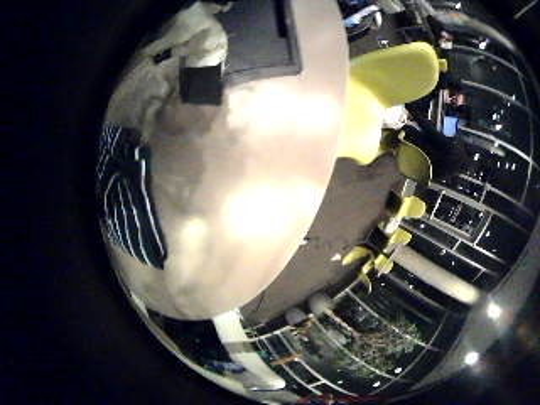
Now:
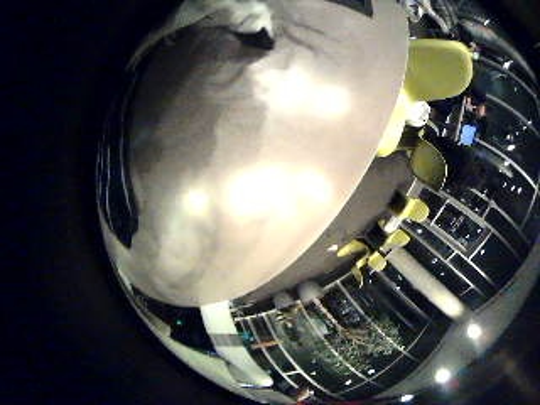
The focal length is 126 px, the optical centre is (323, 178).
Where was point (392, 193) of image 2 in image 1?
[386, 195]
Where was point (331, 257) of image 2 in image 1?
[336, 267]
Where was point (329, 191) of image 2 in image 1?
[295, 214]
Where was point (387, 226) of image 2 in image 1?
[387, 228]
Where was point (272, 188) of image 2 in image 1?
[253, 219]
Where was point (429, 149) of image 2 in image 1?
[411, 148]
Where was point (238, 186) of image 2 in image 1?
[233, 220]
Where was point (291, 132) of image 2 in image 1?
[257, 186]
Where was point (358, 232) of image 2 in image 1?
[359, 238]
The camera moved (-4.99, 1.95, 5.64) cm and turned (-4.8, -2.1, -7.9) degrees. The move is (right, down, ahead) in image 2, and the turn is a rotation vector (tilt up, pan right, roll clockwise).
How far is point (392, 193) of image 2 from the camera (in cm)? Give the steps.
In image 1: (386, 195)
Lens distortion: small
Corrected for the turn = (386, 195) rotated by (4.8, 2.1, 7.9) degrees = (389, 193)
Parallax in x = 389 - 392 = -3 px, too small to triangulate
Depth ≈ 232.0 cm
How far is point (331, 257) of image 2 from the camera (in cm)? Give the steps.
In image 1: (336, 267)
Lens distortion: too large to triangulate
Depth ≈ 222.4 cm
